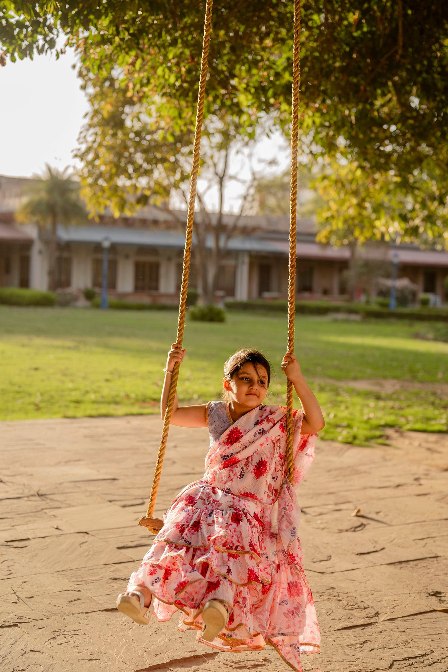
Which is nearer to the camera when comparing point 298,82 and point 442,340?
point 298,82

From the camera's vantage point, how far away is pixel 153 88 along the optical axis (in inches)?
256

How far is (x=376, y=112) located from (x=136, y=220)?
28469 millimetres

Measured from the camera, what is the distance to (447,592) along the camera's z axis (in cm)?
305

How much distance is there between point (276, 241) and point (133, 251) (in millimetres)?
7559

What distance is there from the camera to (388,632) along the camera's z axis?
2.63 metres

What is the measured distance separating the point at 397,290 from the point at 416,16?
2984cm

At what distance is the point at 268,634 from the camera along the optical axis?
2260mm

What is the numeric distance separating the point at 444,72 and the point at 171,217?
2758 cm

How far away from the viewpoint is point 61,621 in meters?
2.56

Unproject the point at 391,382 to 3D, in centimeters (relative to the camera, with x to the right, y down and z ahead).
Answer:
(247, 68, 1088)

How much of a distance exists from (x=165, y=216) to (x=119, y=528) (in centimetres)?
3187

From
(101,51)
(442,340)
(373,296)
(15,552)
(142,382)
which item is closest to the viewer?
(15,552)

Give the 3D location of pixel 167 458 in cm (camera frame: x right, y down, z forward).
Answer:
(-41, 89, 536)

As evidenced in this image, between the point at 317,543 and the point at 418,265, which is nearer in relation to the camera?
the point at 317,543

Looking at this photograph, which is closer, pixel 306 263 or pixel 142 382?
pixel 142 382

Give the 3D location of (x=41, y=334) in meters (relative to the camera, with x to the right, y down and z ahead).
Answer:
(-3.98, -0.03, 16.08)

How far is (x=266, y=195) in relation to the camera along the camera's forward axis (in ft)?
89.3

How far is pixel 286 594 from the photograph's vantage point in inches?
91.7

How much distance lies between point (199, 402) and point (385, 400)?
7.75 feet

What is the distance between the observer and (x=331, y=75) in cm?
603

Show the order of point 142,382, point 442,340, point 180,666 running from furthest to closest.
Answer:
point 442,340
point 142,382
point 180,666

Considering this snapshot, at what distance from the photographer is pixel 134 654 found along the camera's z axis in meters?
2.37
